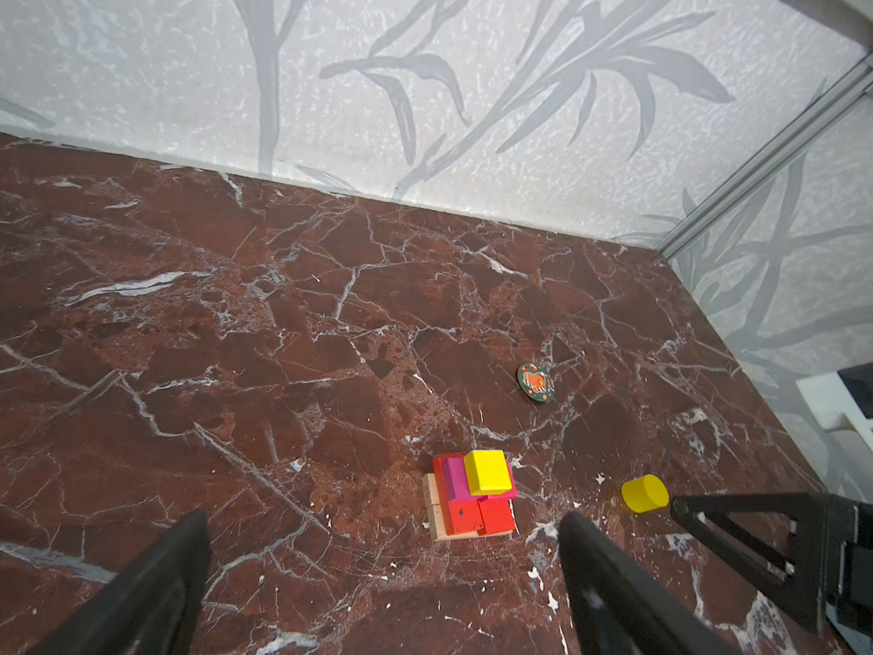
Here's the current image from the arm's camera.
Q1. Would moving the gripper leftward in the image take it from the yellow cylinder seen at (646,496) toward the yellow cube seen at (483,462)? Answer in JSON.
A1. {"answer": "yes"}

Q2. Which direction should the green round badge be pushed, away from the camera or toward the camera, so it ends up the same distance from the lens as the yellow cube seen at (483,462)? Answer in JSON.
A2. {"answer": "toward the camera"}

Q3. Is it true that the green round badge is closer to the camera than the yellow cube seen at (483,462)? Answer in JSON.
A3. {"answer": "no"}

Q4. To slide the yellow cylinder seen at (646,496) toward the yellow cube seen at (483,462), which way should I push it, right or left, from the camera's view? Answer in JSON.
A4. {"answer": "left"}

